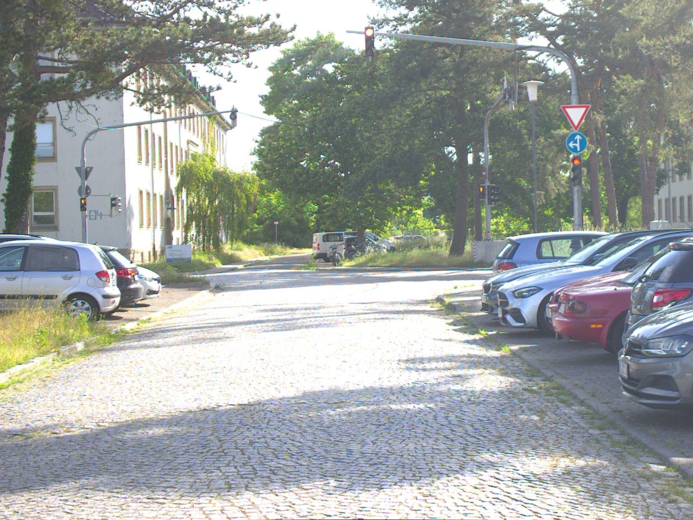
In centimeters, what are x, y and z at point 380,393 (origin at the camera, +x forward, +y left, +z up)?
(1428, -32, -128)

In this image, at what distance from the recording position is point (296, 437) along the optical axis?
11.1m

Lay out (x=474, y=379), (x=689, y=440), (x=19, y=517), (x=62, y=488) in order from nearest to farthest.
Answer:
(x=19, y=517), (x=62, y=488), (x=689, y=440), (x=474, y=379)

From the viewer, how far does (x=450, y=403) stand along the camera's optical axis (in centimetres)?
1353

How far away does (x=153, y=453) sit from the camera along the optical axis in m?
10.5

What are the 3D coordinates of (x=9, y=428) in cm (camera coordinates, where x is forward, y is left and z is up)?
(1245, 282, -140)

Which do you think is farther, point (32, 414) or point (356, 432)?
point (32, 414)

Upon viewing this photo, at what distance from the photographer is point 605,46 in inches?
2329

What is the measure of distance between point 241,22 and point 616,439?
35.4 meters

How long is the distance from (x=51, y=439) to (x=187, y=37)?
104ft

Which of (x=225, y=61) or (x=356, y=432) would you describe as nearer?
(x=356, y=432)

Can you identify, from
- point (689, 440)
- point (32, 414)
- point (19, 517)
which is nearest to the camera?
point (19, 517)

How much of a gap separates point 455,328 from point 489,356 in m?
5.87

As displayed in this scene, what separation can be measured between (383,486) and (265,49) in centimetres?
3853

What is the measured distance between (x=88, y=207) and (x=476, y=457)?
6624 cm

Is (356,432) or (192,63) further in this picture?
(192,63)

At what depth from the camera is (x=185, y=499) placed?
8549 millimetres

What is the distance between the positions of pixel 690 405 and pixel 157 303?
2472 centimetres

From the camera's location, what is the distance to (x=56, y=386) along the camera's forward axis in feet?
52.9

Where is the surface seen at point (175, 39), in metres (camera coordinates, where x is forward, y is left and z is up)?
(42.12, 4.86, 6.21)

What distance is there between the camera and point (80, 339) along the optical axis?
70.1 feet

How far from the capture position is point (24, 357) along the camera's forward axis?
18.0 metres

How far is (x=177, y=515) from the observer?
26.3ft
